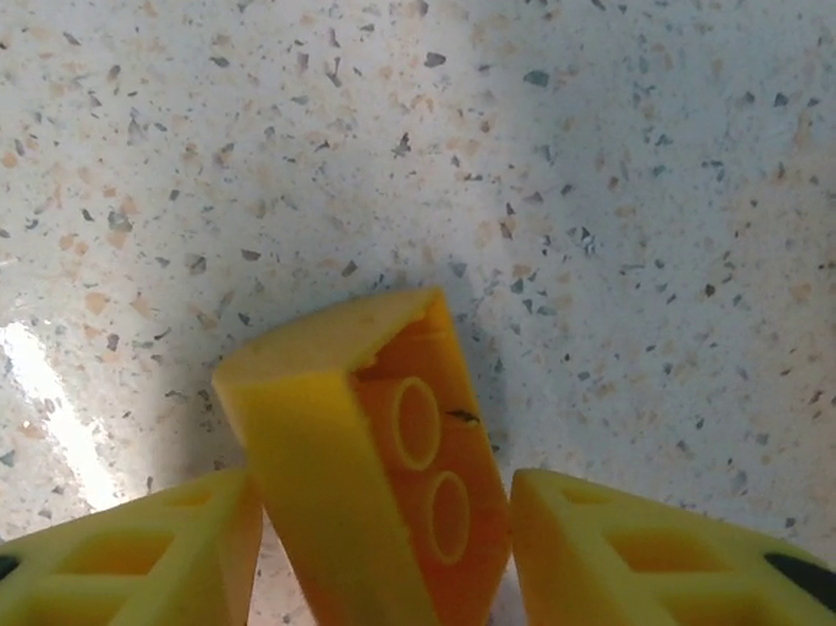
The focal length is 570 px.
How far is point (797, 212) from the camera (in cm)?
11.1
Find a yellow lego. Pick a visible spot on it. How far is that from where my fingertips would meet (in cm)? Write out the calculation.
Where the fingertips would meet: at (384, 495), depth ≈ 9.3 cm
Yellow lego: at (350, 403), depth ≈ 6.9 cm
Forward = object depth − fingertip depth = 6.9 − 9.3 = -2.4 cm
Right of the fingertips ≈ -0.5 cm
Down from the fingertips ≈ -2.0 cm
Straight-line distance = √(forward² + right² + down²) = √((-2.4)² + (-0.5)² + (-2.0)²) = 3.2 cm
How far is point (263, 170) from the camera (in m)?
0.095
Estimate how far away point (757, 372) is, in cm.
11.5
